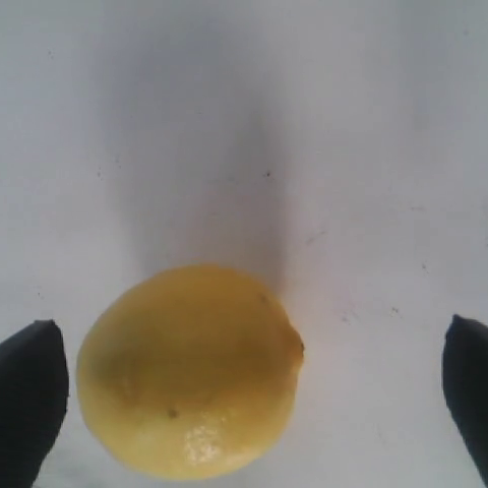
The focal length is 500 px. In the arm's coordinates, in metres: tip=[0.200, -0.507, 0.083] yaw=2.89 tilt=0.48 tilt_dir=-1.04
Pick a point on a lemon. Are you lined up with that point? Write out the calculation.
Lemon: pixel (188, 371)
Spot straight below the gripper: (265, 347)
Gap right in the picture ≈ -0.015 m
Gap up in the picture ≈ -0.004 m
Picture right, in the arm's axes = (cos(yaw), sin(yaw)) = (cos(2.89), sin(2.89)) = (-0.969, 0.249)
Picture up, in the arm's axes = (-sin(yaw), cos(yaw)) = (-0.249, -0.969)
Move = gap right × picture right + gap up × picture up = -0.015 × (-0.969, 0.249) + (-0.004) × (-0.249, -0.969) = (0.016, 0.000) m
New position = tip + move = (0.200, -0.507) + (0.016, 0.000) = (0.216, -0.507) m
Length of the move = √(0.016² + 0.000²) = 0.016 m
Lined up (within 0.02 m)? 0.016 < 0.02, so yes
